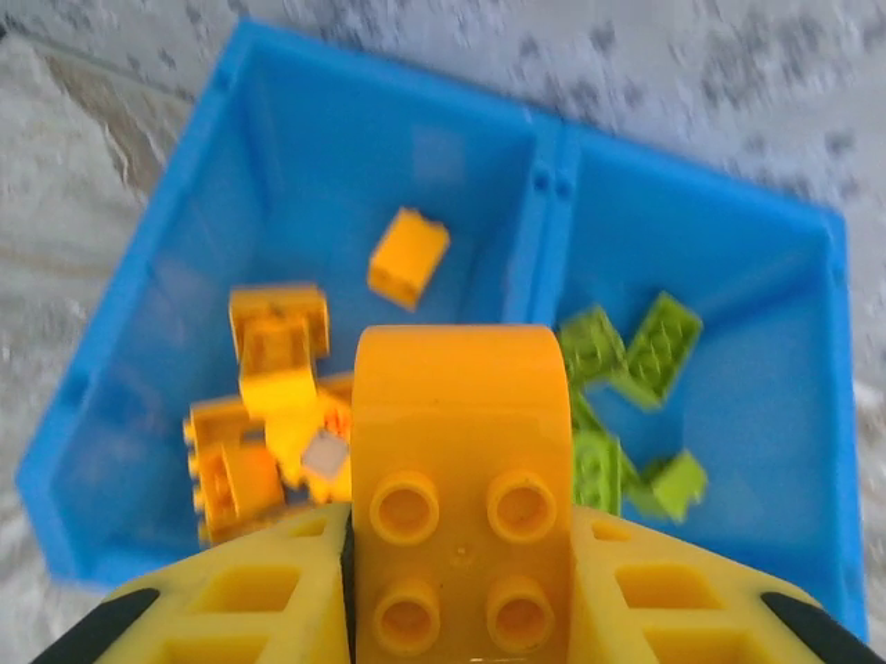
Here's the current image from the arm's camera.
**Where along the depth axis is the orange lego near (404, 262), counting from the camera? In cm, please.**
About 30.2 cm.

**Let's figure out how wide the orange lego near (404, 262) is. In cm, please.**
3.4 cm wide.

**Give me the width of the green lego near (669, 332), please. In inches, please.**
About 1.4 in across.

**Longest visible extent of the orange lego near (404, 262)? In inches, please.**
around 1.9 in

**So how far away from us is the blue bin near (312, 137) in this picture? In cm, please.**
Roughly 27.9 cm from the viewpoint.

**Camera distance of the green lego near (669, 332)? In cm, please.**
33.4 cm.

